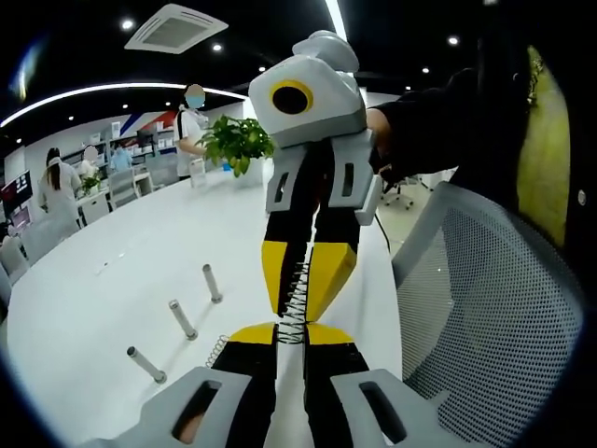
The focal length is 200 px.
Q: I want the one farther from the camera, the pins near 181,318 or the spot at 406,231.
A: The spot at 406,231 lies farther out.
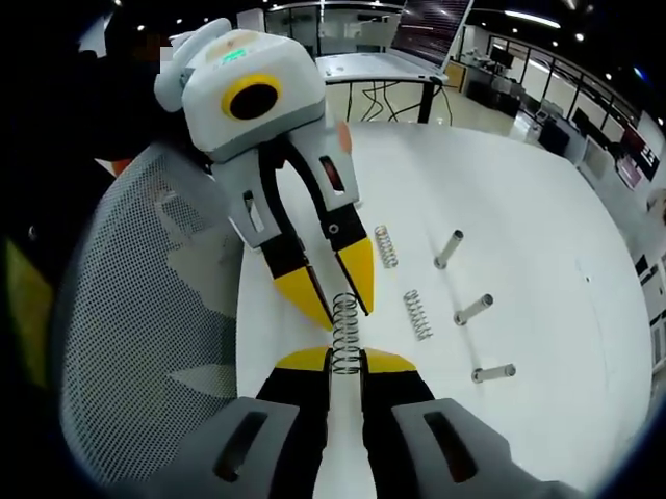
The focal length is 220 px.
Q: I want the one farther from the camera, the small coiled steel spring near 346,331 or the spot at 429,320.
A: The spot at 429,320 lies farther out.
